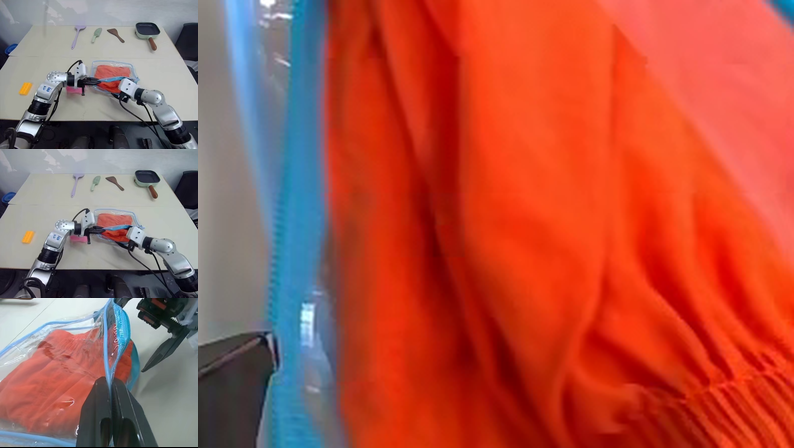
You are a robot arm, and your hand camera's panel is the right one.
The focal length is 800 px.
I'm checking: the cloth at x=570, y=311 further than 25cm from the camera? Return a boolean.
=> false
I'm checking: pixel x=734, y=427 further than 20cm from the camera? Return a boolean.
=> false
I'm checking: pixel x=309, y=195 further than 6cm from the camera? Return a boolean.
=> true
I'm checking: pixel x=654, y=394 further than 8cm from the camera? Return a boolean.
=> true
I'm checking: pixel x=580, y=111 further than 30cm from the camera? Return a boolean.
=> false
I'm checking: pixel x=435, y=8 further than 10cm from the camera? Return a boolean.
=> true
